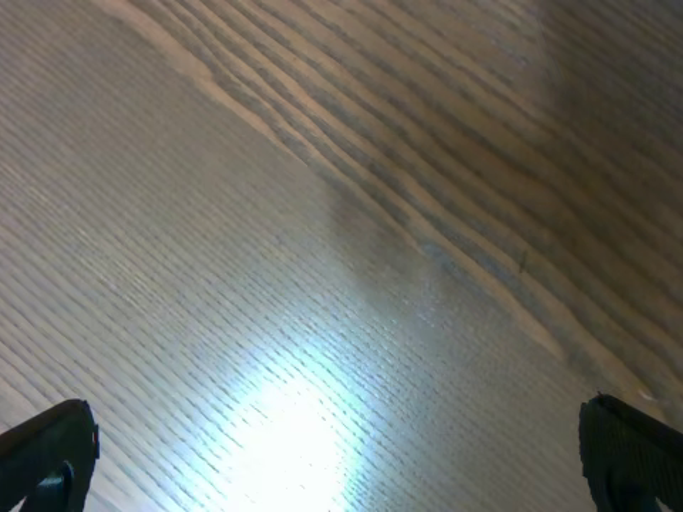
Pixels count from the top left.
Is the point at (27, 376) less than 20 inches away from where the picture was taken? Yes or no?
Yes

Estimate how far from the lens the point at (394, 428) is.
8.2 inches

What's the distance from my viewpoint to the point at (204, 272)?
8.6 inches

what depth is the point at (222, 134) at
8.5 inches

Compute the depth of the point at (521, 120) in camera coordinates.
7.7 inches

Estimate the distance that separates the point at (521, 120) and the point at (394, 428).
5.8 inches

If I'm looking through this camera, how far away is the point at (49, 315)?
9.1 inches

I'd like to know the distance between the point at (222, 134) and the point at (360, 104).
2.6 inches

